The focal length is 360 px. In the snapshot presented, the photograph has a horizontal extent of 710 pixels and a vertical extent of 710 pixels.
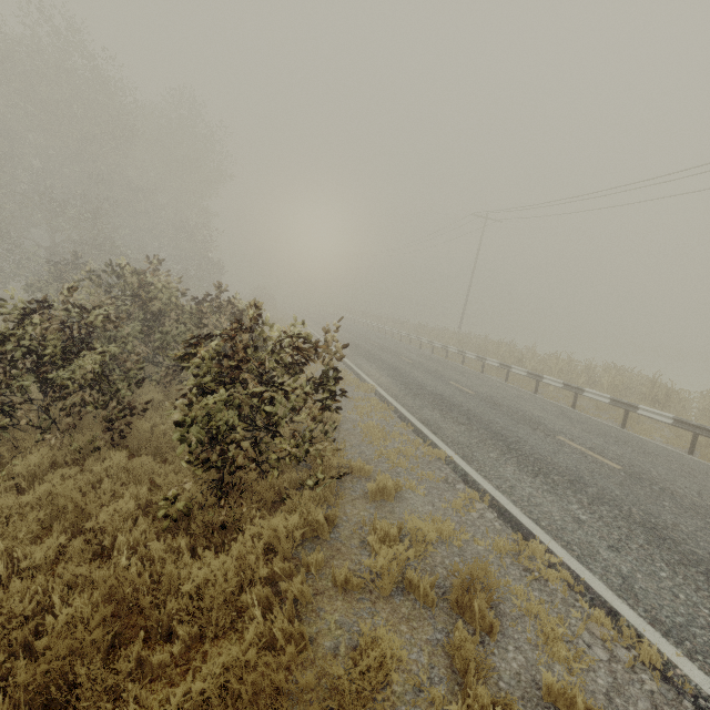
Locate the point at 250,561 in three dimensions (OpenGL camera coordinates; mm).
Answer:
(-1151, -2272, -3898)

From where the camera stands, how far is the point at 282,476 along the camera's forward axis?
256 inches

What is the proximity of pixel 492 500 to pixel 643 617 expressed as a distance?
7.88 feet

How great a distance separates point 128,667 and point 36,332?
4995 mm

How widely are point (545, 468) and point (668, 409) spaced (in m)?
9.81

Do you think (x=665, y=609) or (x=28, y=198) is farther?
(x=28, y=198)

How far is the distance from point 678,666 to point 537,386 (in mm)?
13456

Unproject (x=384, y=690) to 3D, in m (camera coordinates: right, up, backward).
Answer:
(0.25, -2.89, -3.06)

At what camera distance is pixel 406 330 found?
34.7 metres

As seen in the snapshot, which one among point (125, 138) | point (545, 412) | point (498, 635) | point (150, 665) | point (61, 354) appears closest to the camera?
point (150, 665)

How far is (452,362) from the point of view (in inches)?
856

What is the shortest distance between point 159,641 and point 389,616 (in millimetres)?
2289

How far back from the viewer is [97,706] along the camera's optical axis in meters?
2.66

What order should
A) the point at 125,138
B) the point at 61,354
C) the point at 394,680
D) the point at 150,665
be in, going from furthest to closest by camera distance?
the point at 125,138
the point at 61,354
the point at 150,665
the point at 394,680

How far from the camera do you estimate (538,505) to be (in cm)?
605

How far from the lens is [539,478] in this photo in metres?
6.99

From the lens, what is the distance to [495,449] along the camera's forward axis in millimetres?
8219

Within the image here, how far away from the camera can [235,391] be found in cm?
498

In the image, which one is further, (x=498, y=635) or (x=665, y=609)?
(x=665, y=609)

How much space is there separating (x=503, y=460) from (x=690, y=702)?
4538 millimetres

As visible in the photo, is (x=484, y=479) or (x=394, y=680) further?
(x=484, y=479)

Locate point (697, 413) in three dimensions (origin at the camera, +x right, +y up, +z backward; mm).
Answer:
(15304, -2604, -15875)
